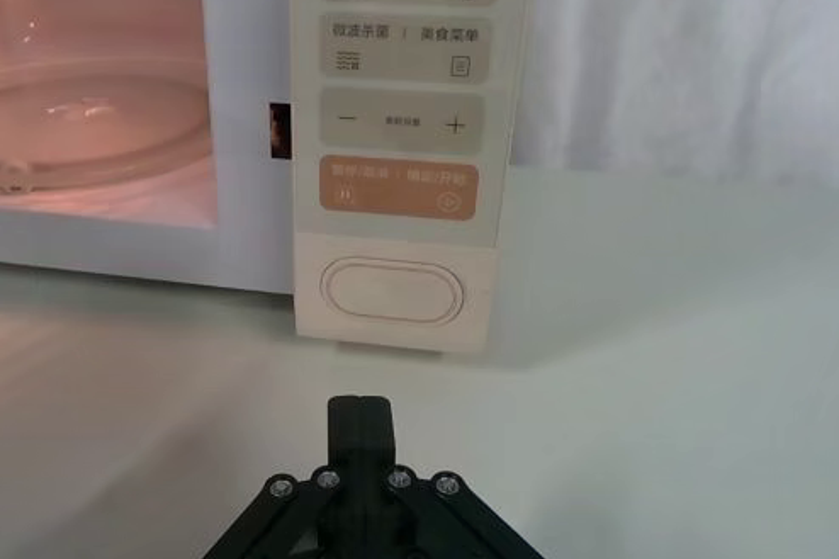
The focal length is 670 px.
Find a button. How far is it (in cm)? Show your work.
Location: (391, 293)
Edge pixels: (320, 284), (462, 297)
Size in the image = sqrt((462 - 320)^2 + (297 - 284)^2) = 143 px
Real size: about 5.7 cm
Distance from the camera = focal length * real size / size in the image = 670 * 5.7 / 143 = 26.7 cm
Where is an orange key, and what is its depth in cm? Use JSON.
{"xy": [401, 187], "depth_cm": 24.9}
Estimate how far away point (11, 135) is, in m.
0.40
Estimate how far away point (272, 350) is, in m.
0.30
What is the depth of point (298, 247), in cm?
26.8
